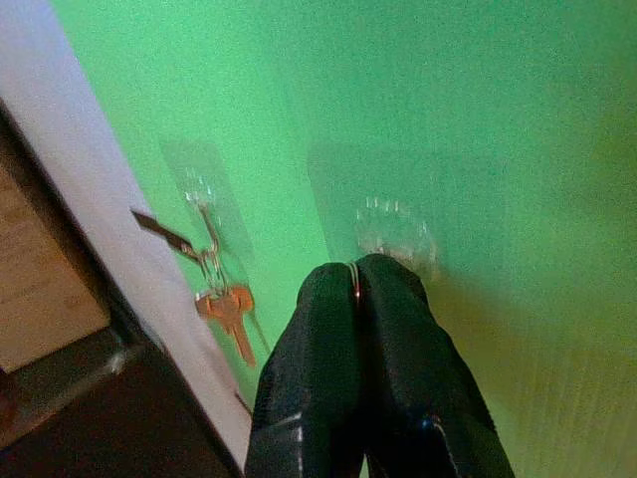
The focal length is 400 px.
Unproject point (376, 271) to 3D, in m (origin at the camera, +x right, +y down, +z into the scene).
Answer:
(0.013, 0.008, 0.088)

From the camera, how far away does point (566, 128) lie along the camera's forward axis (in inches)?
2.42

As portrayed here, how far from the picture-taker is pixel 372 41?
7.5cm

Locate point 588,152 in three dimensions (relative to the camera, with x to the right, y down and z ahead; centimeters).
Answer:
(4.1, -1.2, 6.1)

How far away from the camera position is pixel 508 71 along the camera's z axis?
6.3 cm

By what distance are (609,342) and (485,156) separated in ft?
0.138

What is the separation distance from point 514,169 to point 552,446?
77mm

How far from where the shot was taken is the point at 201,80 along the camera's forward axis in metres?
0.120

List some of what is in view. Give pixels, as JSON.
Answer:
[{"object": "clear hook", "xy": [204, 199]}, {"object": "thin key ring", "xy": [355, 278]}]

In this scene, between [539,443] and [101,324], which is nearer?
[539,443]

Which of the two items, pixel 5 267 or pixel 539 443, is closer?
pixel 539 443

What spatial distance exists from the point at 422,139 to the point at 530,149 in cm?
2.0

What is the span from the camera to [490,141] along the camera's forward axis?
0.232ft

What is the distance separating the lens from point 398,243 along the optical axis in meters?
0.101

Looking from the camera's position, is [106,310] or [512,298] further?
[106,310]

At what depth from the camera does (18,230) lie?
0.599 metres

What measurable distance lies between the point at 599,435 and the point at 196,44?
5.45 inches

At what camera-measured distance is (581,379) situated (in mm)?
84
